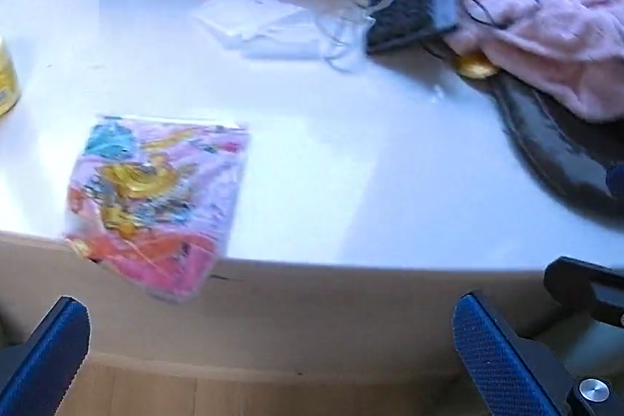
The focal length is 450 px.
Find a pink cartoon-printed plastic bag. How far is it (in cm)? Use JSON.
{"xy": [154, 188], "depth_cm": 36.2}
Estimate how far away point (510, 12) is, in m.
0.476
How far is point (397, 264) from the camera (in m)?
0.352
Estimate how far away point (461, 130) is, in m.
0.464
